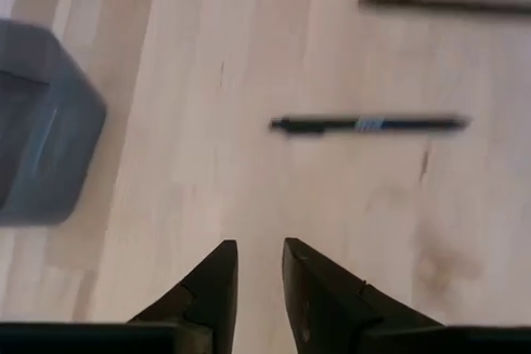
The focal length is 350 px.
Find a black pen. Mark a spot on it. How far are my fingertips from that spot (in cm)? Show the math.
Where the fingertips would meet: pixel (255, 260), depth ≈ 11.0 cm
Black pen: pixel (296, 125), depth ≈ 28.0 cm
Ahead = object depth − fingertip depth = 28.0 − 11.0 = 17.0 cm
Right of the fingertips ≈ 4.8 cm
Down from the fingertips ≈ -7.8 cm
Distance = √(ahead² + right² + down²) = √(17.0² + 4.8² + (-7.8)²) = 19.3 cm
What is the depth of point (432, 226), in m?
0.25
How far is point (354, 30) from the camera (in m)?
0.29
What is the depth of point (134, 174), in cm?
29.4
